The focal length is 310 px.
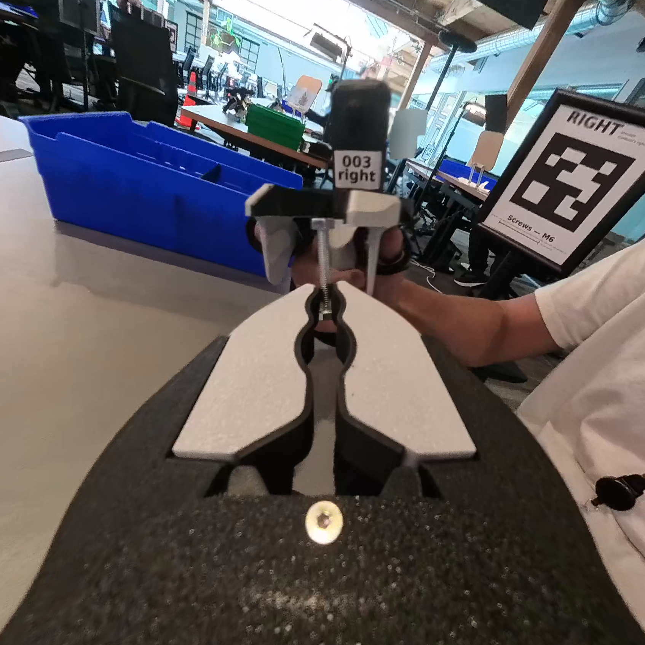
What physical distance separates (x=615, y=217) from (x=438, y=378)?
76.2 cm

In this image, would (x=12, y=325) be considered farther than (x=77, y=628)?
Yes

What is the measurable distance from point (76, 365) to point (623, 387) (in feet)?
1.77

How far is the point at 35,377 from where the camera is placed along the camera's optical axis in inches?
8.33

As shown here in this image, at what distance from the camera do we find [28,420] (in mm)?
190

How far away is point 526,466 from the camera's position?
2.41 inches

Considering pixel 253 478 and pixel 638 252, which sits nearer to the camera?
pixel 253 478

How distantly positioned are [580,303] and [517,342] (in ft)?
0.28

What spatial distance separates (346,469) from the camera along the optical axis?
9.14 inches

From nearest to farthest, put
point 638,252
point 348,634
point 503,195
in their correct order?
point 348,634 → point 638,252 → point 503,195

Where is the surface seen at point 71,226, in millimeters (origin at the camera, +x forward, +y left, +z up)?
(359, 293, 114)

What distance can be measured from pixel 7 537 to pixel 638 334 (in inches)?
21.71

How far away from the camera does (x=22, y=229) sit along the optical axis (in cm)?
32.5

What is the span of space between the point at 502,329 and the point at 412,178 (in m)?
3.63

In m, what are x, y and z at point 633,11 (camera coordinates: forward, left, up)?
(3.195, -3.490, 3.511)

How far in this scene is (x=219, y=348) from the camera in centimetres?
9.1

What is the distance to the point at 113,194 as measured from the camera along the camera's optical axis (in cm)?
33.6

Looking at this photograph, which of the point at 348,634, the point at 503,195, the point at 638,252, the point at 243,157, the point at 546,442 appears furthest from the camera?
the point at 503,195

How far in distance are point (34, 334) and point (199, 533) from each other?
27.2 cm

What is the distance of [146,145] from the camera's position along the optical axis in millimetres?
477

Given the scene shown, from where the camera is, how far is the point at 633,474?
0.34 meters

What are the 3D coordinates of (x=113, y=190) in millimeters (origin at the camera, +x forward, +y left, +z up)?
(333, 227, 146)

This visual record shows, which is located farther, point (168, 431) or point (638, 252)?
point (638, 252)
